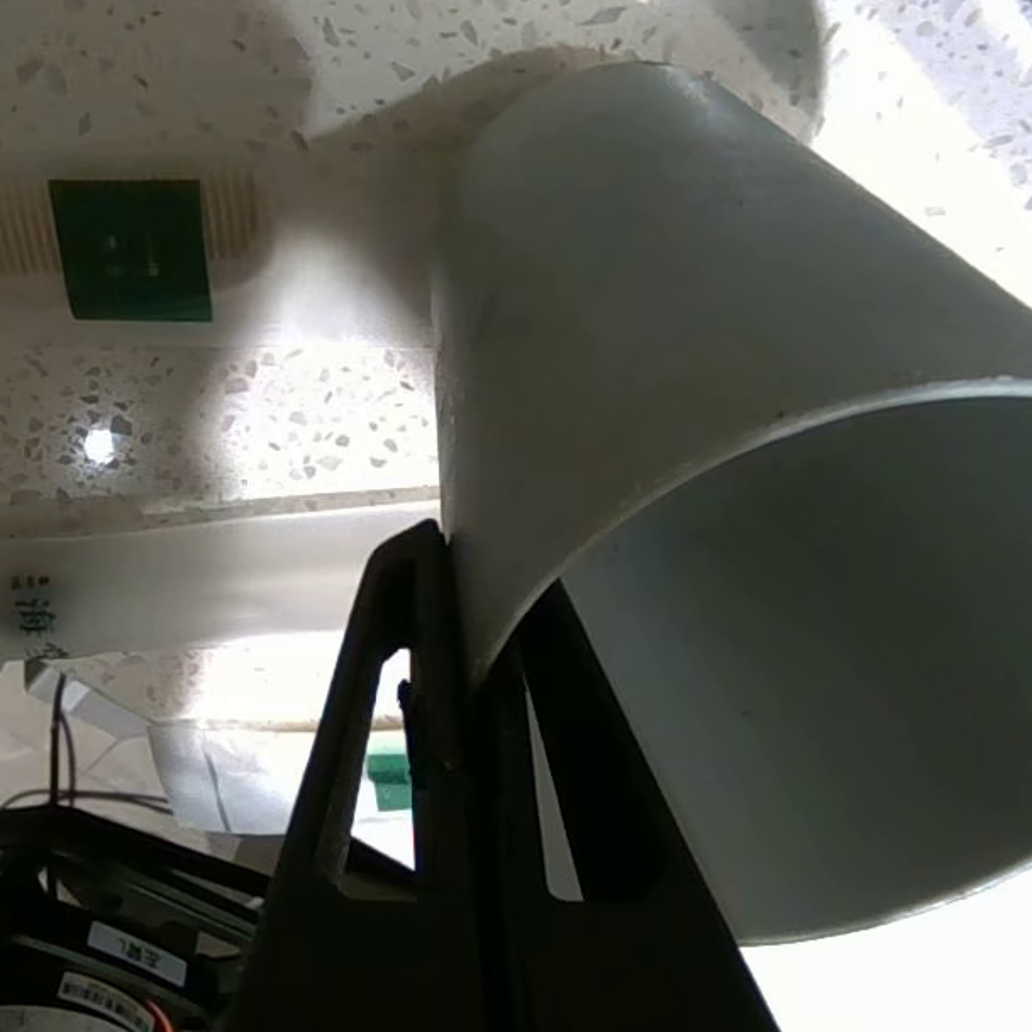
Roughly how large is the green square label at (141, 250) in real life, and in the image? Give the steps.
True size: about 2.8 cm
Opposite edges: (60, 250), (204, 250)
Apparent size = 204 - 60 = 144 px
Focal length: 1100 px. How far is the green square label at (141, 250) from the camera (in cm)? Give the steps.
Distance = focal length * true size / apparent size = 1100 * 2.8 / 144 = 21.4 cm
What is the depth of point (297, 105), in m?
0.200
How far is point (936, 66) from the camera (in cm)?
19.2
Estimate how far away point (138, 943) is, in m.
0.399
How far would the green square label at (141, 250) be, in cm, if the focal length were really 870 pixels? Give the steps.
Distance = focal length * true size / apparent size = 870 * 2.8 / 144 = 16.9 cm
